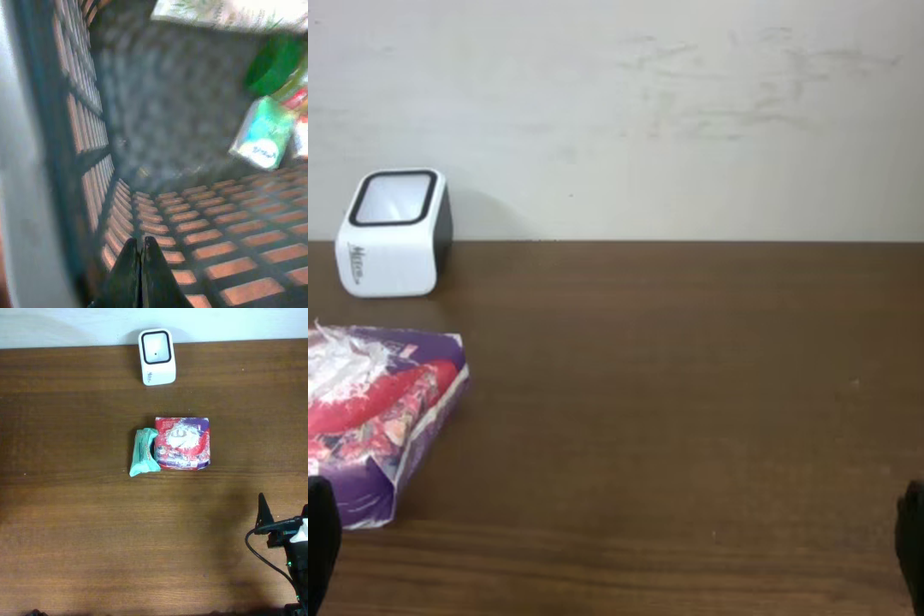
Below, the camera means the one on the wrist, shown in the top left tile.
The real-world width of the green sachet at 263,132 is close to 0.058 metres.
Looking through the camera, the green sachet at 263,132 is about 0.329 metres away.
